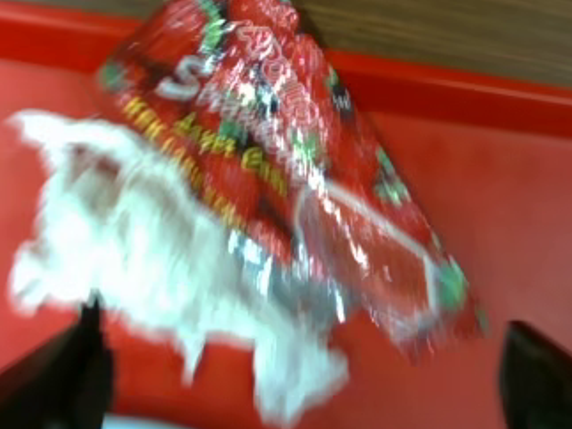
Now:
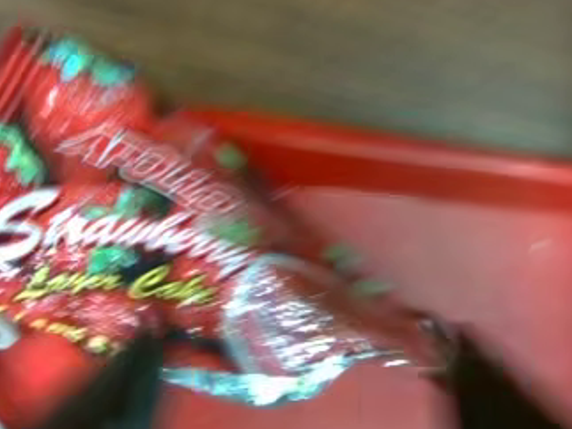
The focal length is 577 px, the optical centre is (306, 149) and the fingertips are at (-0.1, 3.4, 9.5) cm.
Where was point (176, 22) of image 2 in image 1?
[364, 7]
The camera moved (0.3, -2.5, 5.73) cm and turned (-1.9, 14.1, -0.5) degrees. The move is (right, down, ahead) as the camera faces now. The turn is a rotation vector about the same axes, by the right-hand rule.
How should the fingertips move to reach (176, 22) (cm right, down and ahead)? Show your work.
In image 1: (364, 7)
Lens distortion: small
Corrected for the turn = (364, 7) rotated by (1.9, -14.1, 0.5) degrees = (222, -14)
Parallax in x = 222 - 176 = 46 px
Pixels from centre = 222 - 306 = -84 px
Depth = (focal length * move right - pixels from centre * move ahead) / parallax = (577 * 0.3 - (-84) * 5.73) / 46 = (173.1 - (-481.32)) / 46 = 654.42 / 46 = 14.2 cm
Right of the camera = (x - centre x) * depth / focal length = (176 - 306) * 14.2 / 577 = -3.2 cm
Down from the camera = (y - centre y) * depth / focal length = (22 - 149) * 14.2 / 577 = -3.1 cm
From the fingertips = (right, down, depth) - fingertips = (-3.2, -3.1, 14.2) - (-0.1, 3.4, 9.5) = (-3.1, -6.5, 4.7) cm
Between the fingers? no
